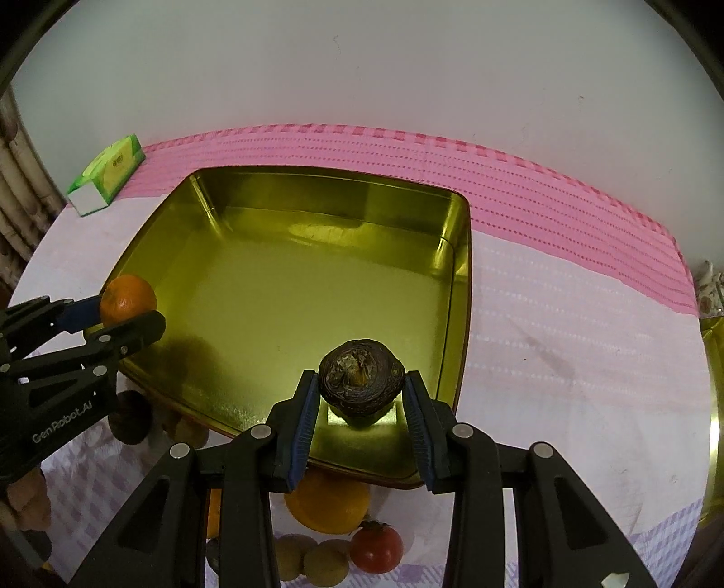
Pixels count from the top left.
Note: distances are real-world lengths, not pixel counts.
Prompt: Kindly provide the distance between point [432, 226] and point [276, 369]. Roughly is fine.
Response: 15 centimetres

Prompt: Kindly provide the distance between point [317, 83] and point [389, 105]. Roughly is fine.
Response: 10 centimetres

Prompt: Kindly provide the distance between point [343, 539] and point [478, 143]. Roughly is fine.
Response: 40 centimetres

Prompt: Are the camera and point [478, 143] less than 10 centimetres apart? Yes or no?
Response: no

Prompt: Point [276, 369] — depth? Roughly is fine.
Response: 16 centimetres

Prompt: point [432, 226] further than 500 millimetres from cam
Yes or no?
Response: no

